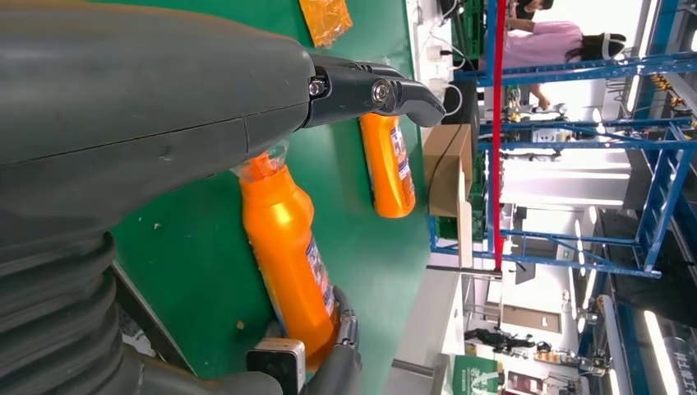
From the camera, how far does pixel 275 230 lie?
33.1 cm

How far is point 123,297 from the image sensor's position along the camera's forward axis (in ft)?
0.869

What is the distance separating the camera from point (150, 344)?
0.292m

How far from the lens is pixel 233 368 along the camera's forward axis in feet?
1.200

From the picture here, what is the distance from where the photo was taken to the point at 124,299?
0.871ft
